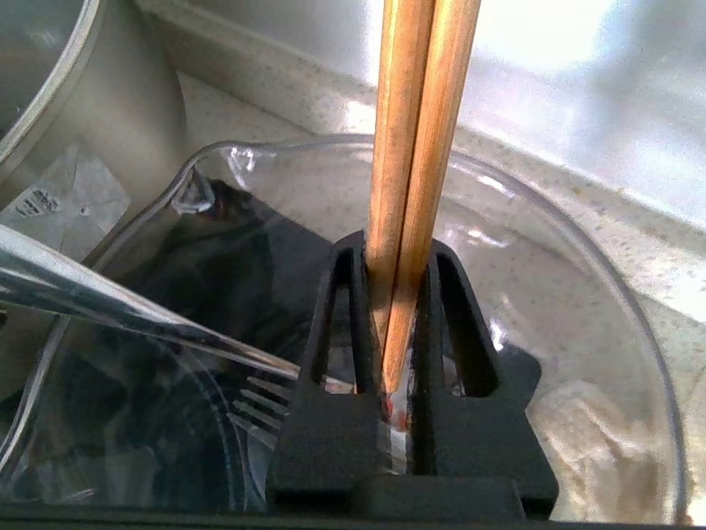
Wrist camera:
What's the depth to the spot at pixel (596, 268)?
22.3 cm
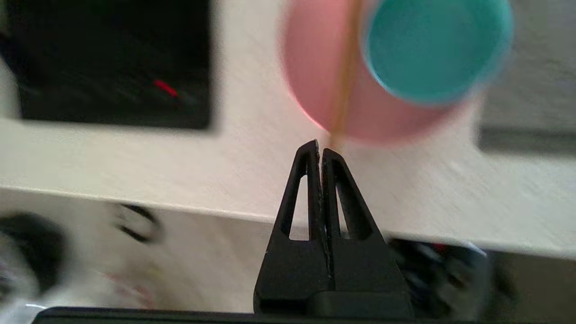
What's the depth to the pink plate @ (323, 81)?
31.0 cm
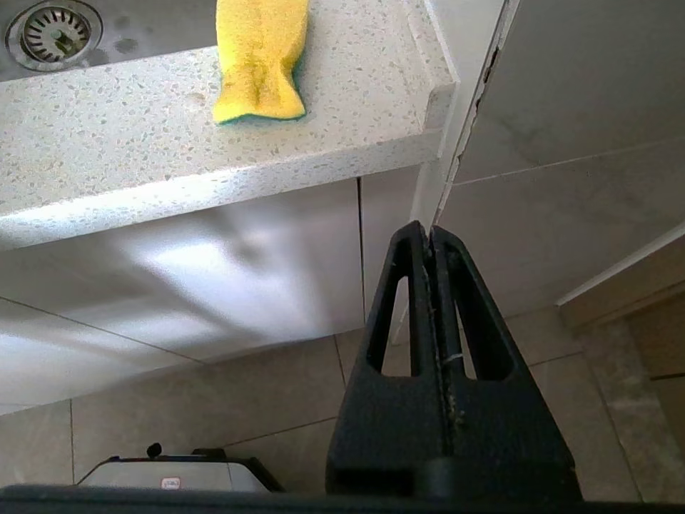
What's the depth to the yellow sponge @ (260, 60)?
30.6 cm
